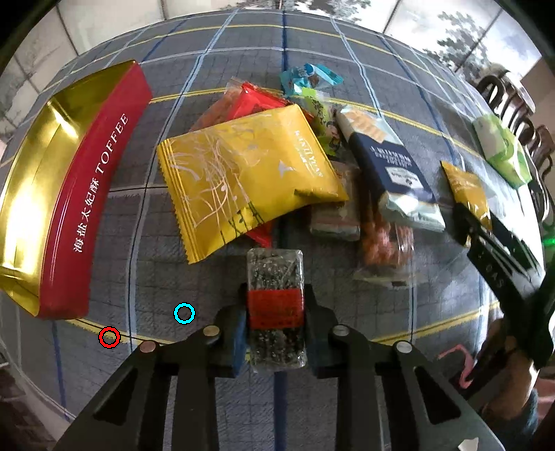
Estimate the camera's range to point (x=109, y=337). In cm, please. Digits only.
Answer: 10.7
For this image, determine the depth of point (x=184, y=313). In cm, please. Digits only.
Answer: 11.8
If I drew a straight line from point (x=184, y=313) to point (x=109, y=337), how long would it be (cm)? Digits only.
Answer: 7.0
